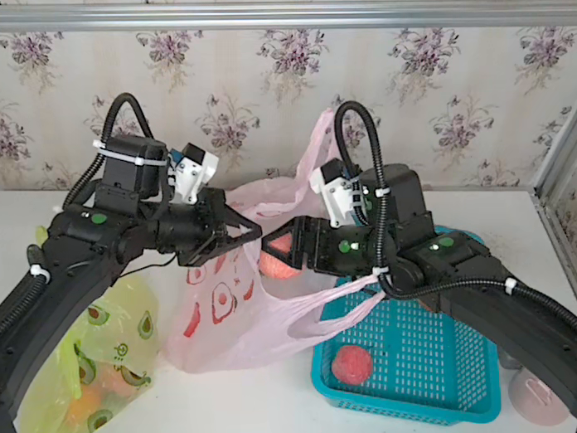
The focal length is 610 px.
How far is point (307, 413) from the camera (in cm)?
90.5
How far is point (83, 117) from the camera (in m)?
1.131
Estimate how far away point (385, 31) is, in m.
1.027
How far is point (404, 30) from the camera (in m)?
1.024
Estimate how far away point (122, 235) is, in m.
0.600
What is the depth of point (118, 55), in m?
1.041
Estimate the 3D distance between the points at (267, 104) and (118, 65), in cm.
27.4
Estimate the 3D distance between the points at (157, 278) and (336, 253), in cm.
43.4
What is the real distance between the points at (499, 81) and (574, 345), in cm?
72.7
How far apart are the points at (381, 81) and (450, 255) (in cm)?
56.0
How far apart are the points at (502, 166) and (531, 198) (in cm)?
8.9
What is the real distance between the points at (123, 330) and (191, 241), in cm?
20.7
